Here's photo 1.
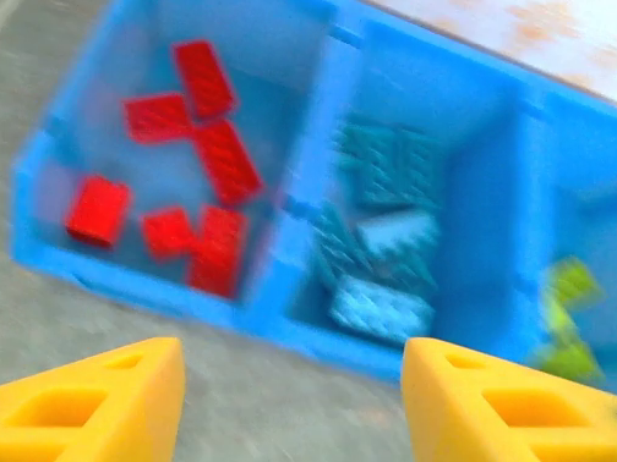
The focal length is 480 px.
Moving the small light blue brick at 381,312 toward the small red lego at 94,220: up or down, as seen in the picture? up
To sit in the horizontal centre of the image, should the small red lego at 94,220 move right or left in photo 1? right
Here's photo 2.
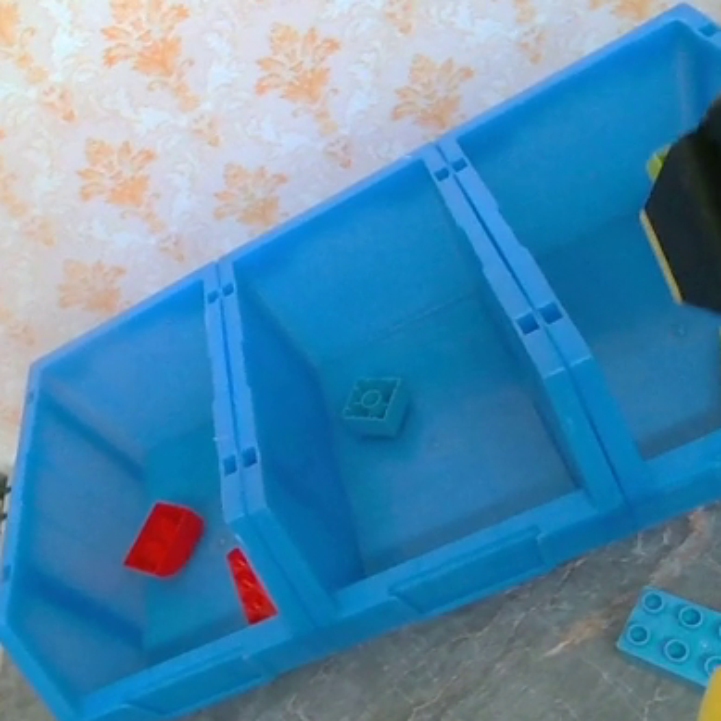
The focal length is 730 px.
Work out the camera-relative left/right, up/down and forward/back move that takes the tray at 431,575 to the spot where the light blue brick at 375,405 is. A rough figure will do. 2 cm left; 8 cm up; 12 cm forward
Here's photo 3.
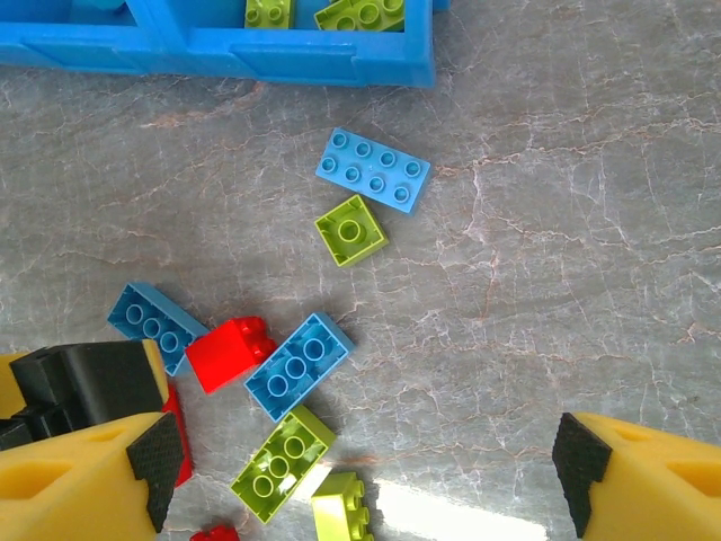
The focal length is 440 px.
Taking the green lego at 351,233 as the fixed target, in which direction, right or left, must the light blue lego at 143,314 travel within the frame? right
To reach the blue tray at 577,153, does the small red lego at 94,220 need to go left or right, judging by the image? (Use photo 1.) right
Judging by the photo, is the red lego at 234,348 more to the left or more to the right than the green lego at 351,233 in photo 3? left
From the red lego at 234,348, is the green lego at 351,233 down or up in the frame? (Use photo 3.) up
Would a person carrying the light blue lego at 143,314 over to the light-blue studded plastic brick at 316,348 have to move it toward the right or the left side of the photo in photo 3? right
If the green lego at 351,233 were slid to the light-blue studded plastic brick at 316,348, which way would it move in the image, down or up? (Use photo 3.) down
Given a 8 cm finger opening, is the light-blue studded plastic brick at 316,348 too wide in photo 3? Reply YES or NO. NO
